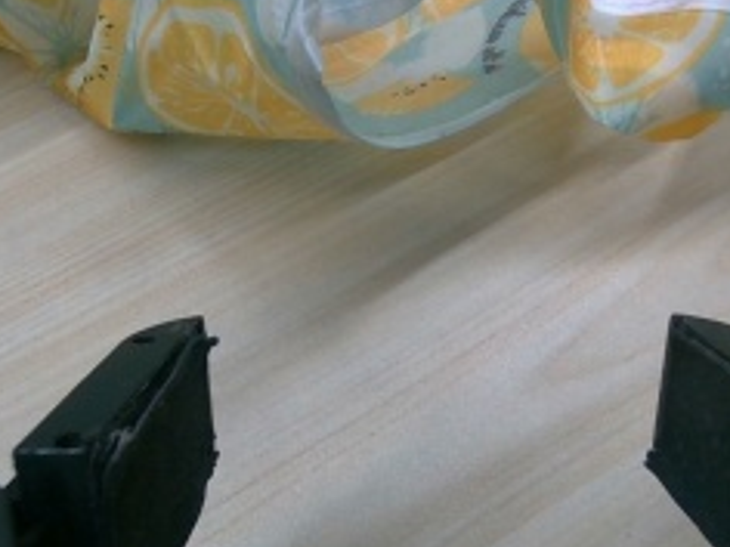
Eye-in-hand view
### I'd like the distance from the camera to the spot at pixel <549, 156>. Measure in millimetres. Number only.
171

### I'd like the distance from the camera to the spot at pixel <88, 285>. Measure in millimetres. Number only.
164

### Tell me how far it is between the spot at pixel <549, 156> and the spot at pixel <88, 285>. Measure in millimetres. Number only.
118

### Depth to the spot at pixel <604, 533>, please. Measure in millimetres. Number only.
123

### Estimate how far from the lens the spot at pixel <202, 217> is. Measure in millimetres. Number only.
171

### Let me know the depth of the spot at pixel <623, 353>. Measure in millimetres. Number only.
141

